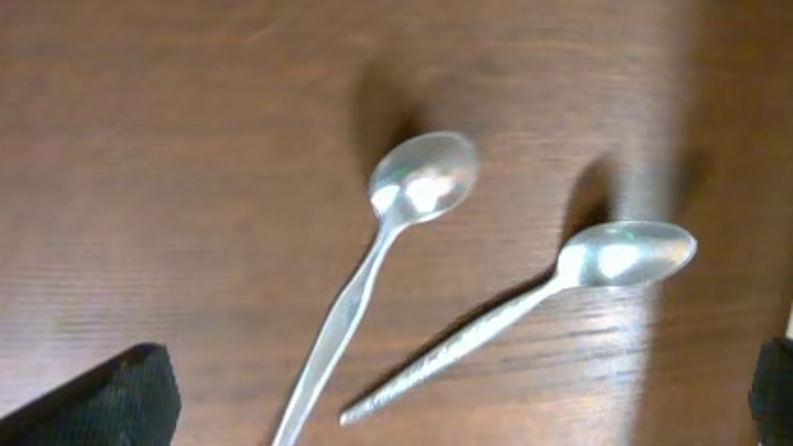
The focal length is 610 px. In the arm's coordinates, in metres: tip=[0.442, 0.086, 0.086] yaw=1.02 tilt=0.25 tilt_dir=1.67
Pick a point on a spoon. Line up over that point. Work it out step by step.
Spoon: at (422, 178)
Going straight down, the gripper lands at: (407, 192)
Offset right in the image ≈ 0.005 m
Offset up in the image ≈ 0.004 m
Image right, in the arm's axes = (cos(yaw), sin(yaw)) = (cos(1.02), sin(1.02)) = (0.523, 0.852)
Image up, in the arm's axes = (-sin(yaw), cos(yaw)) = (-0.852, 0.523)
Move = offset right · image right + offset up · image up = 0.005 · (0.523, 0.852) + 0.004 · (-0.852, 0.523) = (-0.001, 0.006) m
Goal = tip + move = (0.442, 0.086) + (-0.001, 0.006) = (0.441, 0.092) m
Length of the move = √((-0.001)² + 0.006²) = 0.006 m
Already lined up (within 0.02 m)? 0.006 < 0.02, so yes
